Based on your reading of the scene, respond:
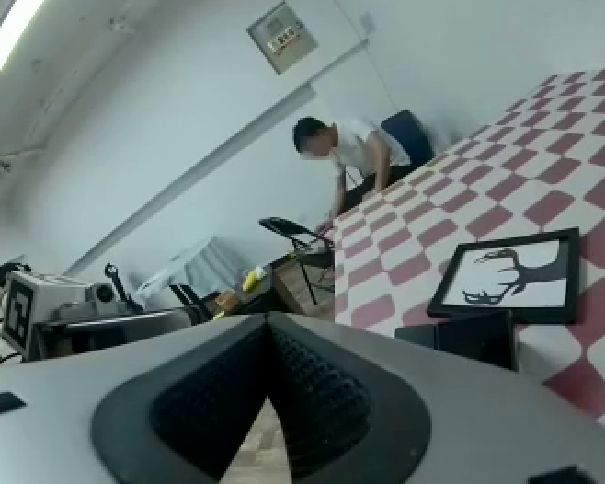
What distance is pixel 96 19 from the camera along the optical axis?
1.681 metres

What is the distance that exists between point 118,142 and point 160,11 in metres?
1.516

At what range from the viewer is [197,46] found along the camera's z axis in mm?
2114

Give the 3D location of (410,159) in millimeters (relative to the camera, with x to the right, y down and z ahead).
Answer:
(728, -521, 1738)

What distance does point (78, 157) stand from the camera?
8.764 ft

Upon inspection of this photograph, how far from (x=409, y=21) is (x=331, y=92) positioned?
100.4 centimetres

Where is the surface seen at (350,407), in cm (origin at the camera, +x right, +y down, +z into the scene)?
(1.5, 5.1, 8.3)

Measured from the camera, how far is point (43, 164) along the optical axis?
2.757m

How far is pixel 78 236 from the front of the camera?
314.3cm

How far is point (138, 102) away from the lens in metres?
2.366

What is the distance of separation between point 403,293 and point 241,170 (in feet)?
7.913

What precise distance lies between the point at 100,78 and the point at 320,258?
3.065m

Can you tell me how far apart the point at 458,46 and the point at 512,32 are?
440 millimetres

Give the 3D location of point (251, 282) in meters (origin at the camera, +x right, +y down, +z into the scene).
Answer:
(-0.311, 0.254, 1.714)

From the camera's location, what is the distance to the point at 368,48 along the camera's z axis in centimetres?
205.3

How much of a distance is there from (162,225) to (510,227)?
3.200 meters

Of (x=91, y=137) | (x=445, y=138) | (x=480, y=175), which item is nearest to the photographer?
(x=480, y=175)

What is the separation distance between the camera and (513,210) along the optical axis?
1.488 ft

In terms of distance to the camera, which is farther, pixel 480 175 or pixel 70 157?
pixel 70 157

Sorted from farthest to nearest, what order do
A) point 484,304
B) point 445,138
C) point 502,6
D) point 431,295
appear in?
point 445,138, point 502,6, point 431,295, point 484,304

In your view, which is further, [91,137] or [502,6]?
[91,137]

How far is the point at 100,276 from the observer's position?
134.06 inches

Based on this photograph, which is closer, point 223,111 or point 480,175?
point 480,175
